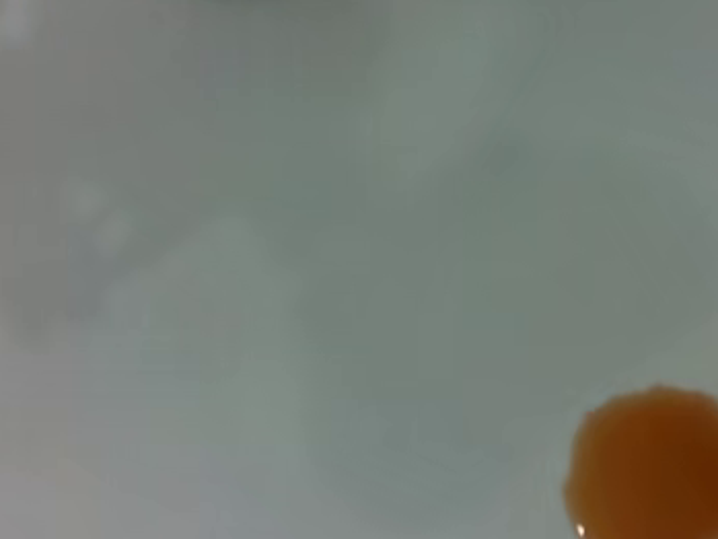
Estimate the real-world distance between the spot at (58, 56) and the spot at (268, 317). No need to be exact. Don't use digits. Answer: Nine centimetres
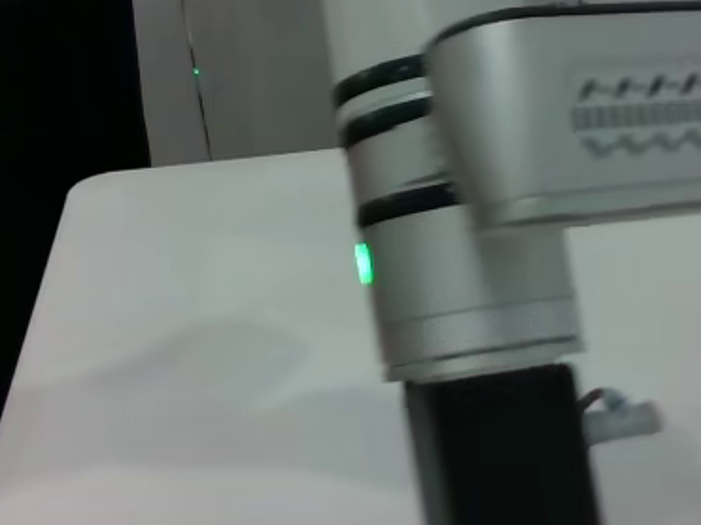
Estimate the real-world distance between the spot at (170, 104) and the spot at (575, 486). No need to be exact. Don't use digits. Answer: One hundred eighty-six centimetres
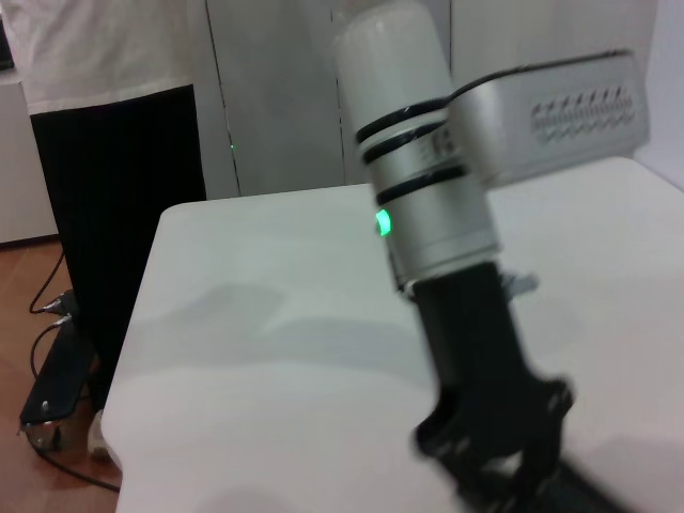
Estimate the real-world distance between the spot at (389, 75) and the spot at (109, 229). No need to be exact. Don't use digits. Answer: One hundred four centimetres
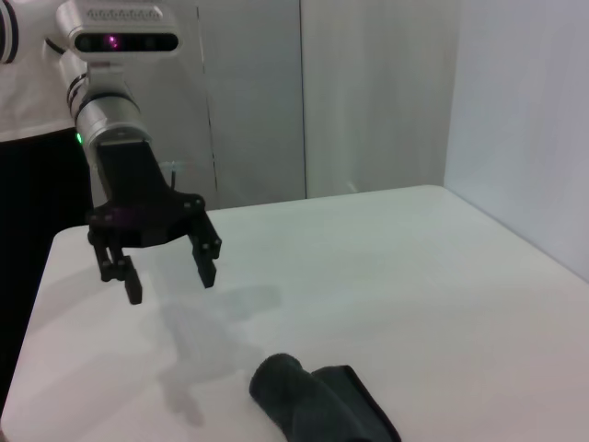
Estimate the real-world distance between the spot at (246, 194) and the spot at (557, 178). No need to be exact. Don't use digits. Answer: One hundred fifty-five centimetres
